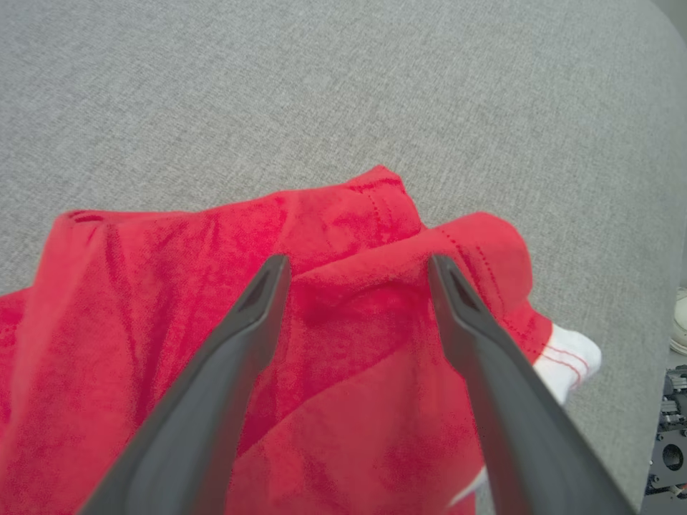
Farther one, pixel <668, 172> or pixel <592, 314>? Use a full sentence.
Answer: Between pixel <668, 172> and pixel <592, 314>, the object deeper in the scene is pixel <668, 172>.
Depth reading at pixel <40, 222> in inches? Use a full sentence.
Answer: In camera coordinates, pixel <40, 222> has a depth of 5.6 inches.
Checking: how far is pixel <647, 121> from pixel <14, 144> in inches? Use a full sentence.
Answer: The real-world distance between pixel <647, 121> and pixel <14, 144> is approximately 14.1 inches.
